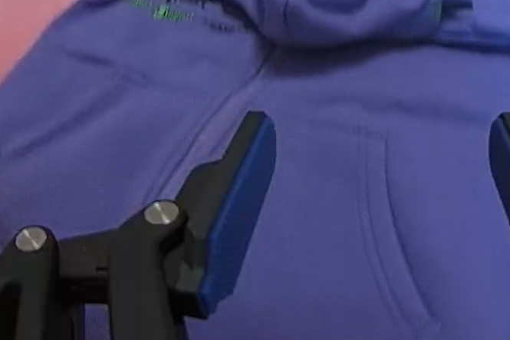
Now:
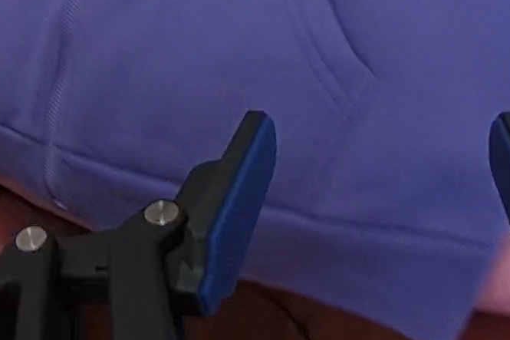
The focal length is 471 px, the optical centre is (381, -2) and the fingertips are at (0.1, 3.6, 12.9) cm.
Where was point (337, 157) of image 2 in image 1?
out of view
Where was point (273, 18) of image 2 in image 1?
[358, 269]
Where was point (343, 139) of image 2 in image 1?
out of view
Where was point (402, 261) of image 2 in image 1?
out of view
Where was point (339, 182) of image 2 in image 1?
out of view
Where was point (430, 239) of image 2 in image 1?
out of view
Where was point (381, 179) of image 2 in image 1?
out of view
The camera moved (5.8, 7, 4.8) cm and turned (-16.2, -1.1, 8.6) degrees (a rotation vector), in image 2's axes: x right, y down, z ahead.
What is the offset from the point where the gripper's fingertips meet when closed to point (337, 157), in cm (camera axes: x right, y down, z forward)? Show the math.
Same point in image 1: out of view, so can't triangulate
Depth ~ 17.2 cm
Right of the camera ~ -1.7 cm
Down from the camera ~ 6.1 cm
Offset = (right, down, depth) - fingertips = (-1.7, 6.1, 17.2) - (0.1, 3.6, 12.9) = (-1.8, 2.5, 4.3) cm
Is that point where the fingertips would close? no
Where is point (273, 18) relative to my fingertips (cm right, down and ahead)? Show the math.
Same point in image 1: (358, 269)
Lens distortion: significant, but it mostly cancels in the depth
Corrected for the turn = (358, 269) rotated by (16.2, 1.1, -8.6) degrees = (396, 113)
Parallax in x = 396 - 273 = 123 px
Pixels from centre = 396 - 381 = 15 px
Depth = (focal length * move right - pixels from centre * move ahead) / parallax = (471 * 5.8 - 15 * 4.8) / 123 = (2731.8 - 72) / 123 = 2659.8 / 123 = 21.6 cm
Right of the camera = (x - centre x) * depth / focal length = (273 - 381) * 21.6 / 471 = -5.0 cm
Down from the camera = (y - centre y) * depth / focal length = (18 - (-2)) * 21.6 / 471 = 0.9 cm
Offset = (right, down, depth) - fingertips = (-5.0, 0.9, 21.6) - (0.1, 3.6, 12.9) = (-5.1, -2.7, 8.7) cm
Is that point where the fingertips would close? no
